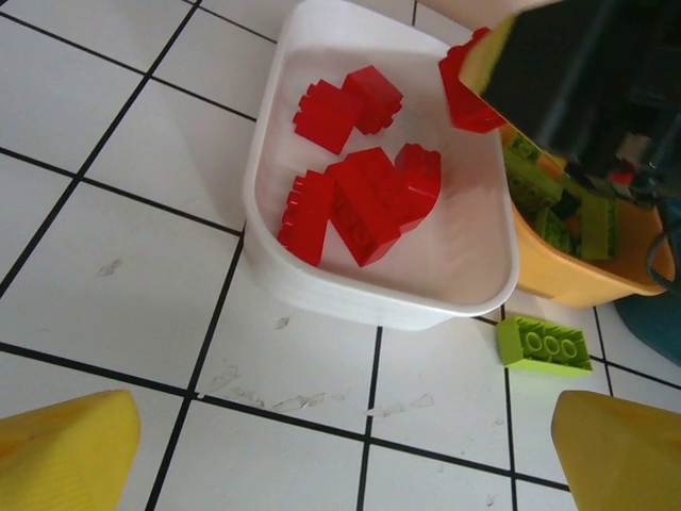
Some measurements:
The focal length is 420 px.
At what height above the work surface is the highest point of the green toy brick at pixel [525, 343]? It reaches 23 millimetres.
